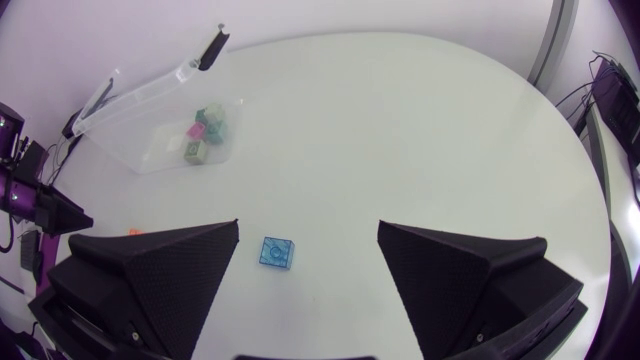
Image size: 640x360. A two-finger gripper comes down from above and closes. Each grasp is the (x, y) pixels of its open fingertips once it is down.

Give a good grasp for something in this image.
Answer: [[256, 250], [301, 257]]

